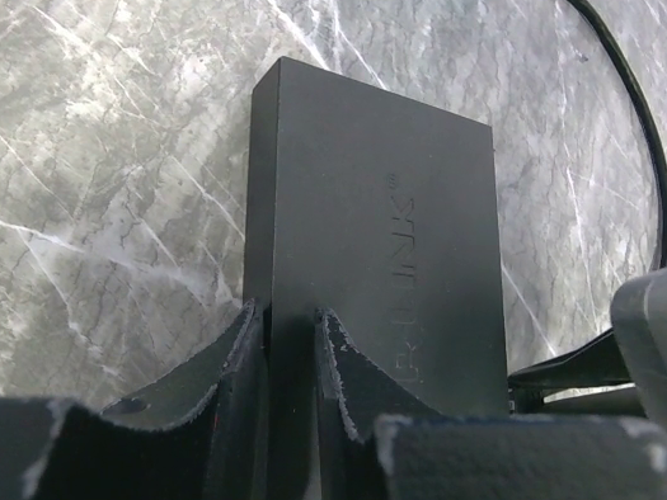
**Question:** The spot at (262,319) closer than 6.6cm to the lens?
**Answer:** No

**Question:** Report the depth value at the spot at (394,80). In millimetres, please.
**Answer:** 225mm

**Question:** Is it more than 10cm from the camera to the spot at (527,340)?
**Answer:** Yes

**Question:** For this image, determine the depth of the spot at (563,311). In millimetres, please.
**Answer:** 255mm

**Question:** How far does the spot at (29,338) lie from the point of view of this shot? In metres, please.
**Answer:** 0.133m

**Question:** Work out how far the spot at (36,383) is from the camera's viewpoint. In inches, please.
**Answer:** 5.2in

